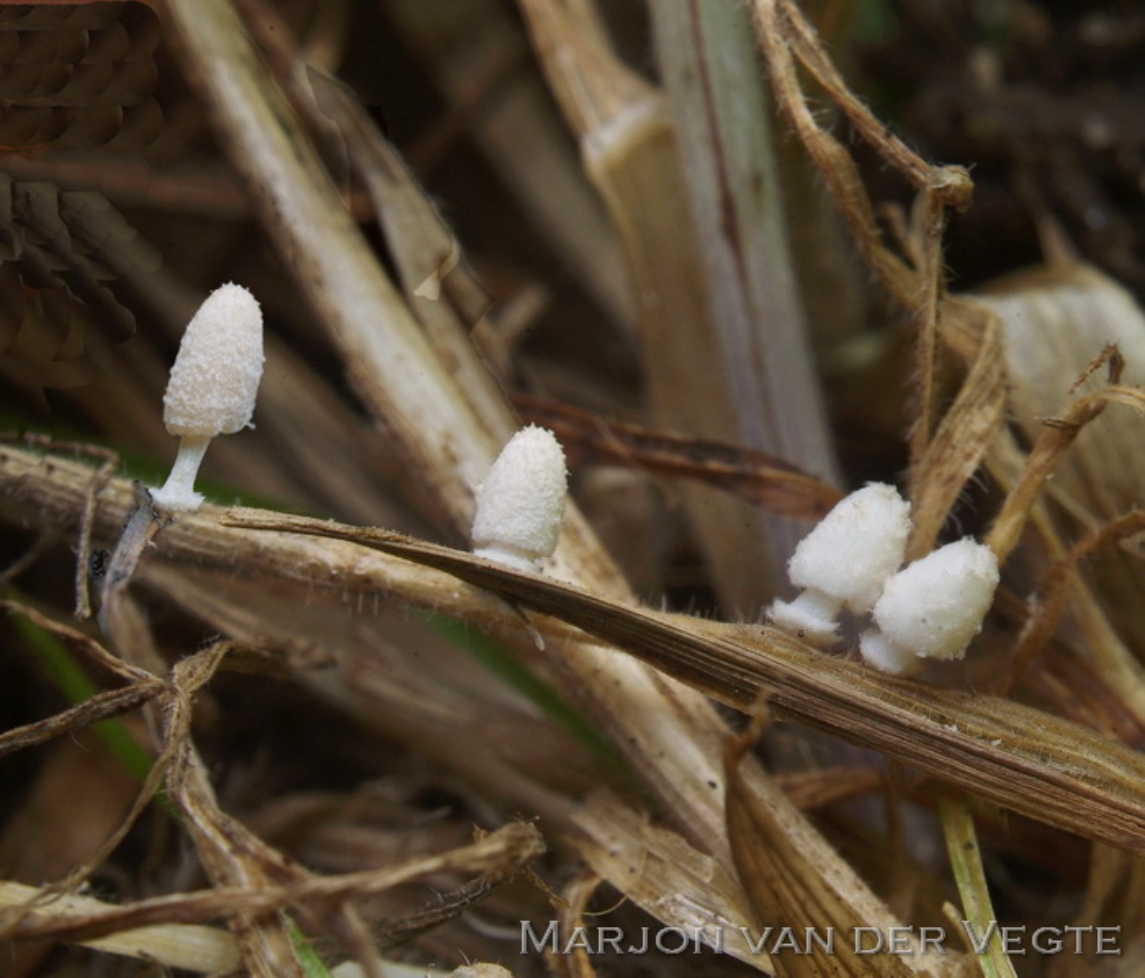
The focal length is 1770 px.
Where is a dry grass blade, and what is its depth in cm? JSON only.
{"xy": [296, 897], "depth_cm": 6.4}
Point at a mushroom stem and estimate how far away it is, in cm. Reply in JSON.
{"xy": [184, 476], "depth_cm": 7.6}
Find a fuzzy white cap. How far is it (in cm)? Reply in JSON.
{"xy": [844, 561], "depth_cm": 7.1}
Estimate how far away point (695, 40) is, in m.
0.09
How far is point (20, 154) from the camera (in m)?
0.08
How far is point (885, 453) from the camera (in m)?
0.11
